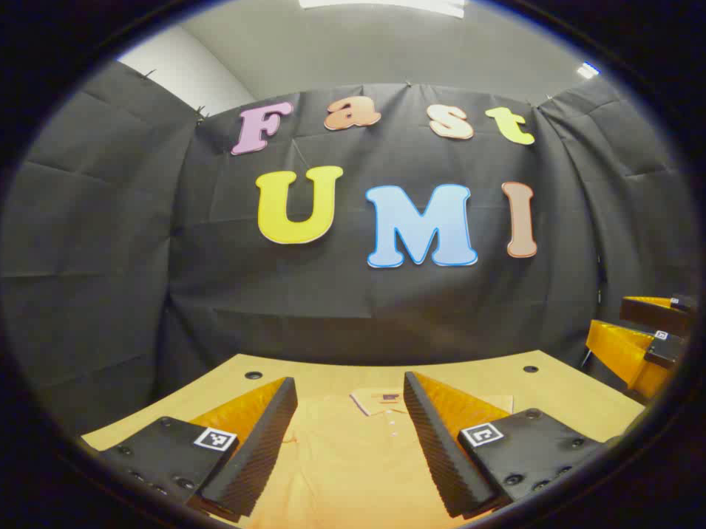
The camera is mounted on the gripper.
### which of pixel x=250, y=103 and pixel x=381, y=295 does the camera see from farther away
Pixel x=250, y=103

### how far is pixel x=299, y=339 from pixel x=381, y=295 in real life
34.6 centimetres

### What's the camera depth reading for pixel x=527, y=209?
70.7 centimetres

### I'd like the distance from the camera to pixel x=379, y=132.
84.9 centimetres

